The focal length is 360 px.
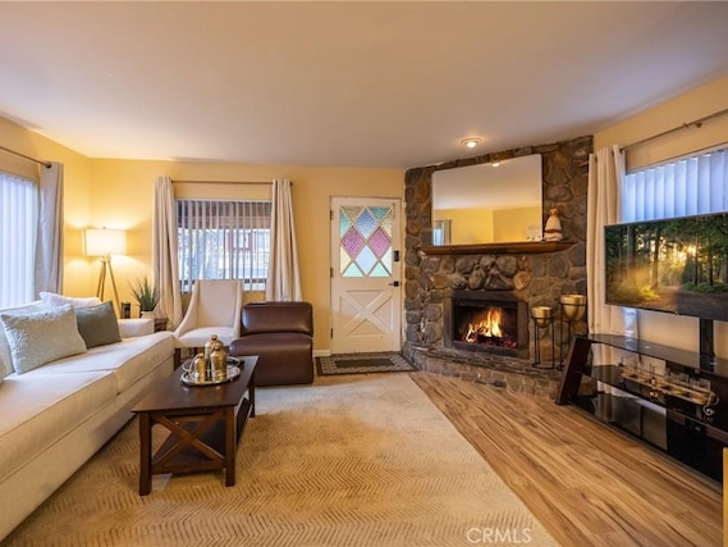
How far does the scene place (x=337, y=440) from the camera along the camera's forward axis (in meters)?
2.41

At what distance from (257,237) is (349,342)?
1.77 metres

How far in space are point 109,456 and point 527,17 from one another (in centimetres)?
336

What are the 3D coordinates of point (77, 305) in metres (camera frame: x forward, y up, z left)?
(3.06, -0.28, 2.50)

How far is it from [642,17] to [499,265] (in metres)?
2.40

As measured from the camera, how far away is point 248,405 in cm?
268

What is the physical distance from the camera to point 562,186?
141 inches

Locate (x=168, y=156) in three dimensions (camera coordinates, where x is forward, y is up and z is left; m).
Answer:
(4.03, 1.32, 2.23)

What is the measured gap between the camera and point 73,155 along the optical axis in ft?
12.3

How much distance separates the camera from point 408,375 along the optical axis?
12.5 feet

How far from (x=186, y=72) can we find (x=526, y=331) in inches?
144

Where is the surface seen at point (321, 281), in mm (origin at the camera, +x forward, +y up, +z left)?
(4613, -99, 547)

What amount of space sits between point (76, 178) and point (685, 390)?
5.61m

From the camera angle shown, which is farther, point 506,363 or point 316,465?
point 506,363

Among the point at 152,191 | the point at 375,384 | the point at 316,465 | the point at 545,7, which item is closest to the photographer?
the point at 545,7

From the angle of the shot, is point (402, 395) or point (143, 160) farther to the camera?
point (143, 160)

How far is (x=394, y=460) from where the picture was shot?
218cm

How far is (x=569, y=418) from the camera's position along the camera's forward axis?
9.18 ft

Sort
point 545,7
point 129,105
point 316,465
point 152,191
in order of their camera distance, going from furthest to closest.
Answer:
point 152,191 > point 129,105 > point 316,465 > point 545,7

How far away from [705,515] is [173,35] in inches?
138

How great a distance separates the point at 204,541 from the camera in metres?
1.52

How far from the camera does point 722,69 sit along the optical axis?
2.32m

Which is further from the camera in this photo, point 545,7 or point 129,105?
point 129,105
